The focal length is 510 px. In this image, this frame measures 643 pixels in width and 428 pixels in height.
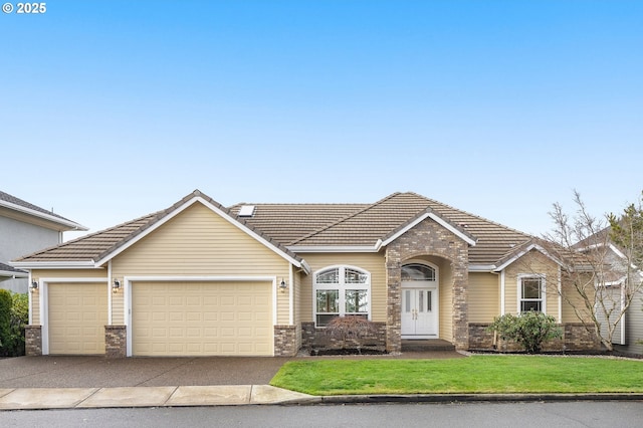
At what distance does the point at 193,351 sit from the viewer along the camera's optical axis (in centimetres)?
1536

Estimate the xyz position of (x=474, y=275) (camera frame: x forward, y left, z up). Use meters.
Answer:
(18.09, -5.46, -2.20)

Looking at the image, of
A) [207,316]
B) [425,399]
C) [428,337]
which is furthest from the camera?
[428,337]

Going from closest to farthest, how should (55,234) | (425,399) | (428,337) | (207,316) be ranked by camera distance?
(425,399) → (207,316) → (428,337) → (55,234)

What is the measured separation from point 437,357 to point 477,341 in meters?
3.26

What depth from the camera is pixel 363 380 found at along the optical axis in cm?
1059

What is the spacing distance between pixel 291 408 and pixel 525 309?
11.7 m

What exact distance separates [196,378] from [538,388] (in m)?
7.32

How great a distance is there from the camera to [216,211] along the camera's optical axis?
50.9ft

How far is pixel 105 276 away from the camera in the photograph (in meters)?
16.2

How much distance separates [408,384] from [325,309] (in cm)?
790

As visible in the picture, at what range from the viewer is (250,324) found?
50.7 ft

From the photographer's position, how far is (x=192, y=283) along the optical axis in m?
15.6

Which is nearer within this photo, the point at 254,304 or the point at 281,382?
the point at 281,382

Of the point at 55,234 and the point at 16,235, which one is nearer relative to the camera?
the point at 16,235

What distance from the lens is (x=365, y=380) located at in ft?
34.8

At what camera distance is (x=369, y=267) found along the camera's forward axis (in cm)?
1805

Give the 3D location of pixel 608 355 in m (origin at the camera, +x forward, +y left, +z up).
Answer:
(16.33, -9.22, -4.54)

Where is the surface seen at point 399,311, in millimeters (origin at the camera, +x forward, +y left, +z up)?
(16359, -2507, -3154)

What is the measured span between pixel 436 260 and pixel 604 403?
951 cm

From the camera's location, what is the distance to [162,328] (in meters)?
15.4

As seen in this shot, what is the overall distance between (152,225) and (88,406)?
6.97 metres

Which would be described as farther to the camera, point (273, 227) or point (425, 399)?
point (273, 227)
